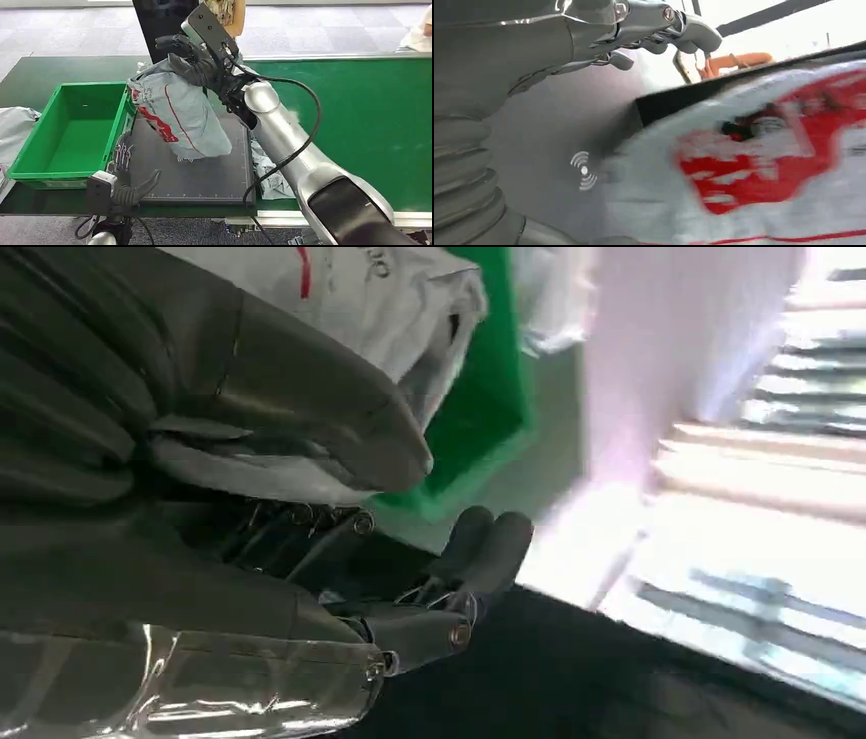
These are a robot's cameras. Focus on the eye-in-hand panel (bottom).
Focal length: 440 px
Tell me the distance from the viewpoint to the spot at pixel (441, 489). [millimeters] around 771mm
